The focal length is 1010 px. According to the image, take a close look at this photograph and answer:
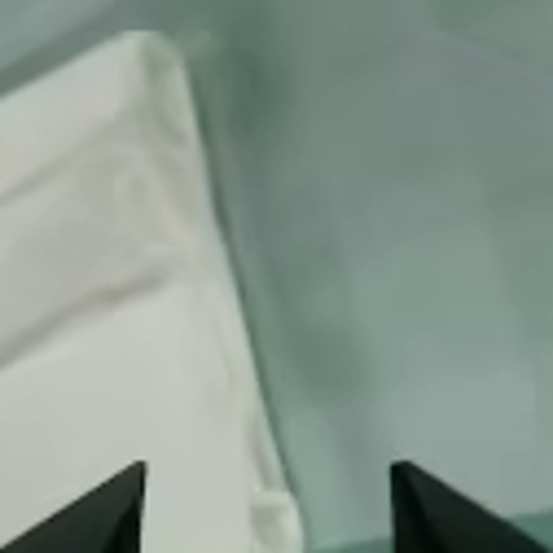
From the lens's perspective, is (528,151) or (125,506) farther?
(528,151)

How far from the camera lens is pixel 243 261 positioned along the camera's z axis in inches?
11.06

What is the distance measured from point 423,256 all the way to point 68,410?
5.21 inches

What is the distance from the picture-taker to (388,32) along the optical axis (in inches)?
9.90

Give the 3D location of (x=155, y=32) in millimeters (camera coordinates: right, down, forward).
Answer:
(-34, -69, 285)

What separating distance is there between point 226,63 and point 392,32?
5.0cm

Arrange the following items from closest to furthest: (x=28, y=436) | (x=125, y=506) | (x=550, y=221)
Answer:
1. (x=125, y=506)
2. (x=550, y=221)
3. (x=28, y=436)

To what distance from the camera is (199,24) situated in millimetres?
278

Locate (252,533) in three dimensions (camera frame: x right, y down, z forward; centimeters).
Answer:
(-0.7, 7.4, 29.0)

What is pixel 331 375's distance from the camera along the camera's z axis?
264 millimetres

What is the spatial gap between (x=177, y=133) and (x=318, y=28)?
0.169ft

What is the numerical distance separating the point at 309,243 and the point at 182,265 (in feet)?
0.138

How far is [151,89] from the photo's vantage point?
0.942 feet

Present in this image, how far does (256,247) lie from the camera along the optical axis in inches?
10.95

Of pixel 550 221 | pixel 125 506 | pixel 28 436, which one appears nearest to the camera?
pixel 125 506

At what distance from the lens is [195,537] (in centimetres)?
29.7

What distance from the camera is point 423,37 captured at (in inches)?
9.73

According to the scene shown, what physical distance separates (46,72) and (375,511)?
0.534 feet

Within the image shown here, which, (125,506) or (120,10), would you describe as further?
(120,10)

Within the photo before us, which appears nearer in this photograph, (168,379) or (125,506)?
(125,506)

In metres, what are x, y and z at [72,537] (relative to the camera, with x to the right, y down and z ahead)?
(-0.031, 0.040, 0.152)

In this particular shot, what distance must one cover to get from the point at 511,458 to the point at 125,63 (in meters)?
0.153

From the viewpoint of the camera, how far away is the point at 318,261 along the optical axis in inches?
10.58
